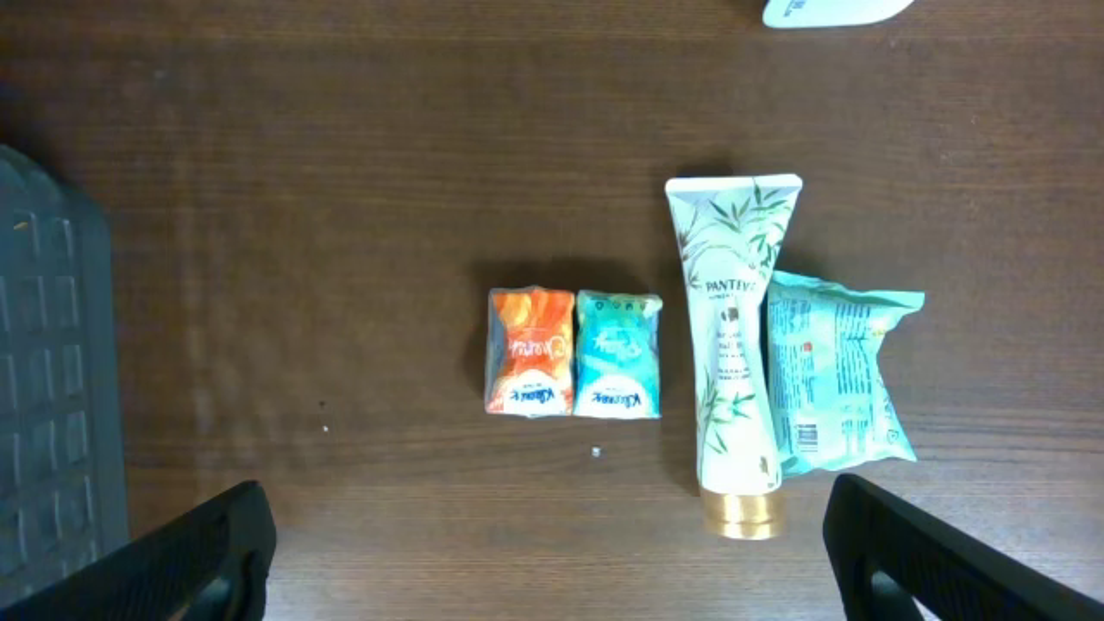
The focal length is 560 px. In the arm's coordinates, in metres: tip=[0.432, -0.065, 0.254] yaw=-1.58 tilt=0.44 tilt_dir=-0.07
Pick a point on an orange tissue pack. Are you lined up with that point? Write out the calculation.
Orange tissue pack: pixel (530, 344)
Where the gripper would land: (541, 362)
Gap right in the picture ≈ -0.006 m
Gap up in the picture ≈ 0.011 m
Picture right, in the arm's axes = (cos(yaw), sin(yaw)) = (cos(-1.58), sin(-1.58)) = (-0.009, -1.000)
Picture up, in the arm's axes = (-sin(yaw), cos(yaw)) = (1.000, -0.009)
Move = gap right × picture right + gap up × picture up = -0.006 × (-0.009, -1.000) + 0.011 × (1.000, -0.009) = (0.011, 0.006) m
Goal = tip + move = (0.432, -0.065) + (0.011, 0.006) = (0.443, -0.059) m
Length of the move = √(0.011² + 0.006²) = 0.013 m
Lined up (within 0.02 m)? 0.013 < 0.02, so yes
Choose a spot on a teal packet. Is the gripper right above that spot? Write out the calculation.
Teal packet: pixel (618, 318)
Where the gripper would land: (541, 362)
Gap right in the picture ≈ 0.045 m
Gap up in the picture ≈ 0.026 m
Picture right, in the arm's axes = (cos(yaw), sin(yaw)) = (cos(-1.58), sin(-1.58)) = (-0.009, -1.000)
Picture up, in the arm's axes = (-sin(yaw), cos(yaw)) = (1.000, -0.009)
Move = gap right × picture right + gap up × picture up = 0.045 × (-0.009, -1.000) + 0.026 × (1.000, -0.009) = (0.026, -0.045) m
Goal = tip + move = (0.432, -0.065) + (0.026, -0.045) = (0.458, -0.110) m
Length of the move = √(0.026² + (-0.045)²) = 0.052 m
Lined up (within 0.02 m)? 0.052 ≥ 0.02, so no
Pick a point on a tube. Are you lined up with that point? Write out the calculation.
Tube: pixel (730, 209)
Where the gripper would land: (541, 362)
Gap right in the picture ≈ 0.108 m
Gap up in the picture ≈ 0.089 m
Picture right, in the arm's axes = (cos(yaw), sin(yaw)) = (cos(-1.58), sin(-1.58)) = (-0.009, -1.000)
Picture up, in the arm's axes = (-sin(yaw), cos(yaw)) = (1.000, -0.009)
Move = gap right × picture right + gap up × picture up = 0.108 × (-0.009, -1.000) + 0.089 × (1.000, -0.009) = (0.088, -0.109) m
Goal = tip + move = (0.432, -0.065) + (0.088, -0.109) = (0.520, -0.174) m
Length of the move = √(0.088² + (-0.109)²) = 0.140 m
Lined up (within 0.02 m)? 0.140 ≥ 0.02, so no
